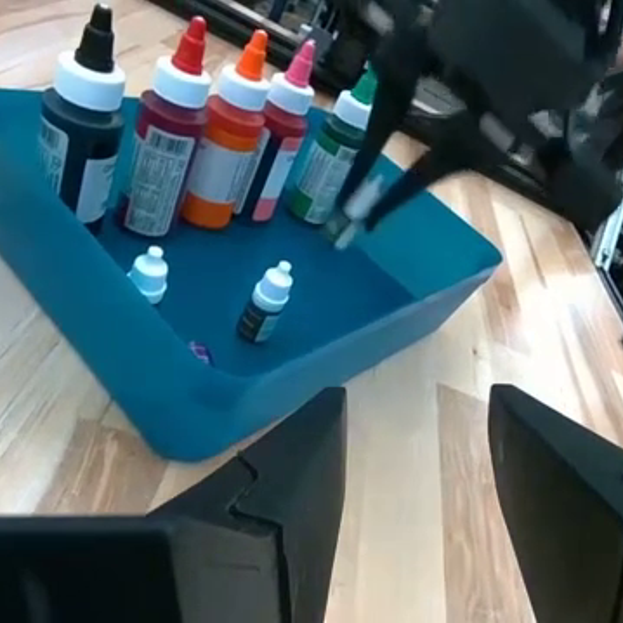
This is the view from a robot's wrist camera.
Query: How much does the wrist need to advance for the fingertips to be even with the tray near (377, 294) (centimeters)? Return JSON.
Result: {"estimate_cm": 28.9}
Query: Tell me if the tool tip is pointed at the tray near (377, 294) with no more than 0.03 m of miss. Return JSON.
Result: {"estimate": false}
